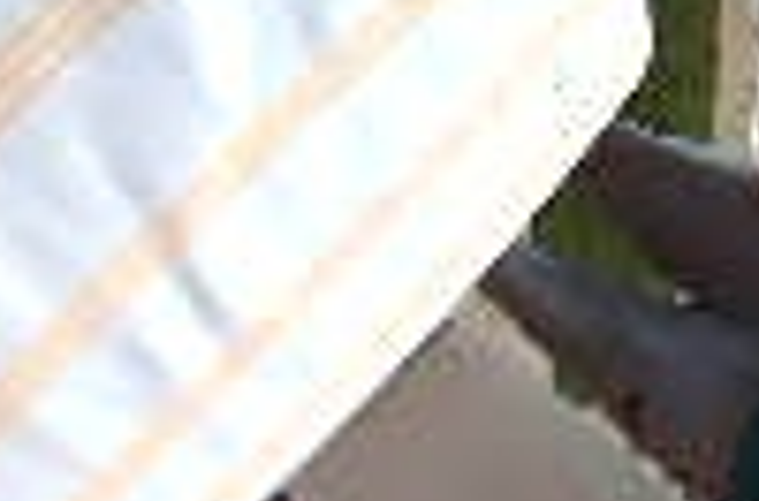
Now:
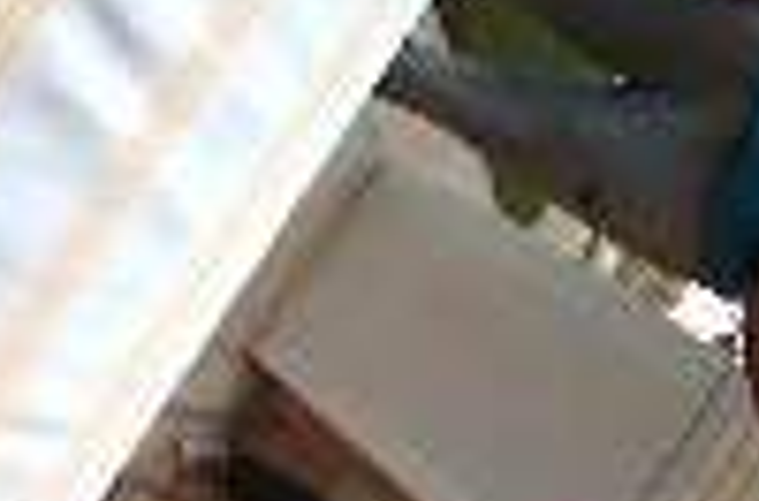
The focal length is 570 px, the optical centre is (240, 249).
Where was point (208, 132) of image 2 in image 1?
[271, 376]
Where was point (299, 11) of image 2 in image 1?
[369, 279]
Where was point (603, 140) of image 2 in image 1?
[656, 358]
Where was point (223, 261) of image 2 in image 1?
[260, 474]
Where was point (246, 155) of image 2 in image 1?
[298, 394]
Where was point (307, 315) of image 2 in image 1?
[347, 462]
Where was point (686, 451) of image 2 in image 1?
out of view
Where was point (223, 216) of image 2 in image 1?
[267, 440]
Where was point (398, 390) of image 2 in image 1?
out of view
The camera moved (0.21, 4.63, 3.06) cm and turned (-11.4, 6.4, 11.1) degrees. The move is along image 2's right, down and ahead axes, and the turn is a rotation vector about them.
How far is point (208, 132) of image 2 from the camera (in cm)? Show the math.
In image 1: (271, 376)
Lens distortion: small
With the camera's turn undone = (271, 376) rotated by (11.4, -6.4, -11.1) degrees = (220, 259)
Parallax in y = 259 − 132 = 127 px
Pixels from centre = 259 − 249 = 10 px
Depth = (focal length × move down − pixels from centre × move ahead) ÷ parallax = (570 × 4.63 − 10 × 3.06) ÷ 127 = (2639.1 − 30.6) ÷ 127 = 2608.5 ÷ 127 = 20.5 cm
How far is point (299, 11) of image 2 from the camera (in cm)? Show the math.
In image 1: (369, 279)
Lens distortion: too large to triangulate
Depth ≈ 19.9 cm
